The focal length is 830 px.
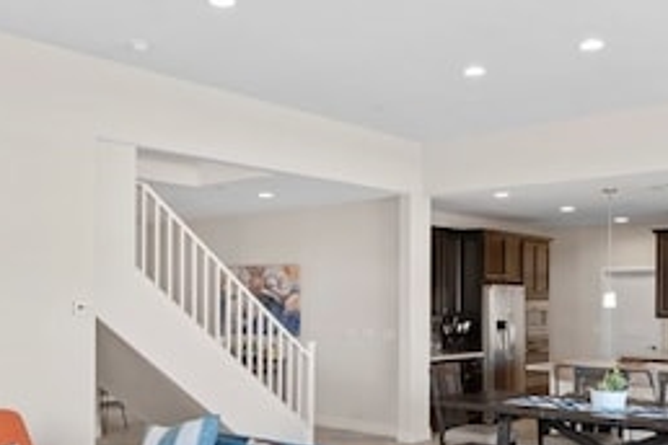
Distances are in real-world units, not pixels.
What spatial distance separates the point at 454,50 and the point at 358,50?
2.07 feet

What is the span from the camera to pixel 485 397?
6414 millimetres

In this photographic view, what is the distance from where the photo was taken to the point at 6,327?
5.22 metres

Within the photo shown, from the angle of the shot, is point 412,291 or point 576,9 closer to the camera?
point 576,9

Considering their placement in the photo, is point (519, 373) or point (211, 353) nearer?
point (211, 353)

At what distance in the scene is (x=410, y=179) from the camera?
8576 millimetres

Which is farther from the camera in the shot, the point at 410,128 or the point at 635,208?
the point at 635,208

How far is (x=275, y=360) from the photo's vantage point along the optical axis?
24.6 feet

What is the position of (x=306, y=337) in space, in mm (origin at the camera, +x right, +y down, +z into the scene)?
(-336, 1390, 9834)

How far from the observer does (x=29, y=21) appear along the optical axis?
16.6 feet

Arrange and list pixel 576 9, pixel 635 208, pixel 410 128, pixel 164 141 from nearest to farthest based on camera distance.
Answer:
pixel 576 9 < pixel 164 141 < pixel 410 128 < pixel 635 208

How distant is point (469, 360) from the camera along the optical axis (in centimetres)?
990

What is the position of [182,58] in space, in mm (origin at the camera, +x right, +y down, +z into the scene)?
(-1051, -1118, 5775)

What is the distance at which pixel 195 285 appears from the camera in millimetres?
6696

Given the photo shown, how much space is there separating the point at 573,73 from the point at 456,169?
2.38m

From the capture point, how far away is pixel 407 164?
855 cm

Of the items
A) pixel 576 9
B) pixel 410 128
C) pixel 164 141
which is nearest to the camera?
pixel 576 9

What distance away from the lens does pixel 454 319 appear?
9.86 m

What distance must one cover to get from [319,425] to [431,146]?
341cm

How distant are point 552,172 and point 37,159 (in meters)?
4.57

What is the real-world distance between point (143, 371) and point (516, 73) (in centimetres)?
361

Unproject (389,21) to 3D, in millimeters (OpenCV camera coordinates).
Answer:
(323, -1183, 5077)

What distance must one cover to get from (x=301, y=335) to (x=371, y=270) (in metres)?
1.37
